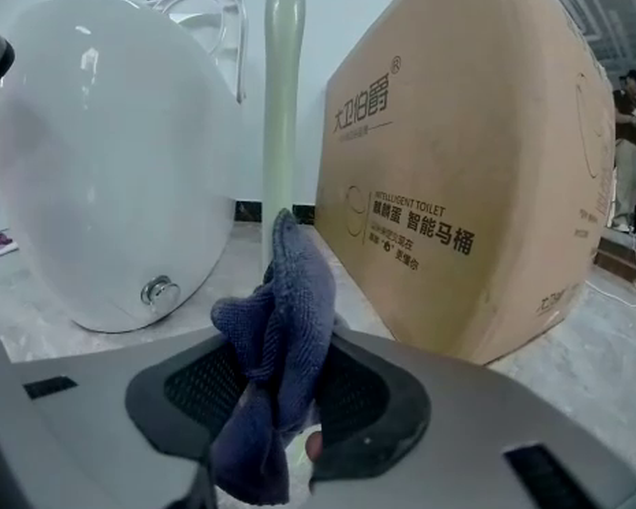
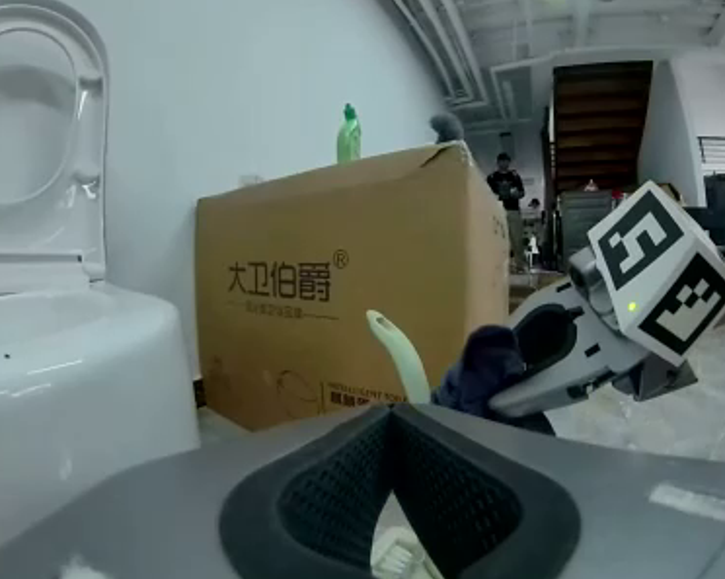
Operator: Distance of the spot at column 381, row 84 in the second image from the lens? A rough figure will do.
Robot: 174 cm.
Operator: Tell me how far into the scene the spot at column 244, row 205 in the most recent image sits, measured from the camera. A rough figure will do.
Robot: 68 cm.
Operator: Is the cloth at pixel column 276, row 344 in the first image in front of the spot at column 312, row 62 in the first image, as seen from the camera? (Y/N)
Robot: Y.
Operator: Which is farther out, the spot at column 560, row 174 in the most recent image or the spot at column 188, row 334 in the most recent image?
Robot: The spot at column 560, row 174 in the most recent image.
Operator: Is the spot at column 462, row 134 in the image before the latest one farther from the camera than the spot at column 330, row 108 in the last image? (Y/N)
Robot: N.
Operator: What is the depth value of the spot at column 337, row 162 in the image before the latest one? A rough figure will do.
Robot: 62 cm.
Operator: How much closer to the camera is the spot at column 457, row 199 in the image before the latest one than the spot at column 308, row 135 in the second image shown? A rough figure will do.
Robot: 99 cm.
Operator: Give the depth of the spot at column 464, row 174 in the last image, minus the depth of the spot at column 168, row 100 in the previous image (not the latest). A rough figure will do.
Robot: 26 cm.
